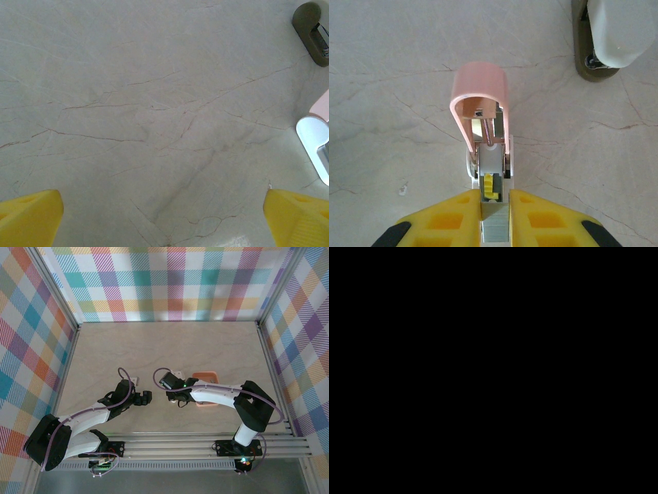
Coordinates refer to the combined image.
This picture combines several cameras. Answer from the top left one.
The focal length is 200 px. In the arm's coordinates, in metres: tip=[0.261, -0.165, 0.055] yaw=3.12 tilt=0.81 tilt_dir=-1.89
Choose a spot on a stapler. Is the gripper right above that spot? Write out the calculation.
Stapler: pixel (314, 138)
Where the gripper would land: (144, 197)
Gap right in the picture ~ 0.137 m
Gap up in the picture ~ 0.043 m
Picture right, in the arm's axes = (cos(yaw), sin(yaw)) = (cos(3.12), sin(3.12)) = (-1.000, 0.022)
Picture up, in the arm's axes = (-sin(yaw), cos(yaw)) = (-0.022, -1.000)
Move = gap right * picture right + gap up * picture up = 0.137 * (-1.000, 0.022) + 0.043 * (-0.022, -1.000) = (-0.138, -0.040) m
Target = tip + move = (0.261, -0.165) + (-0.138, -0.040) = (0.123, -0.205) m
Length of the move = sqrt((-0.138)**2 + (-0.040)**2) = 0.144 m
Lined up (within 0.02 m)? 0.144 >= 0.02, so no
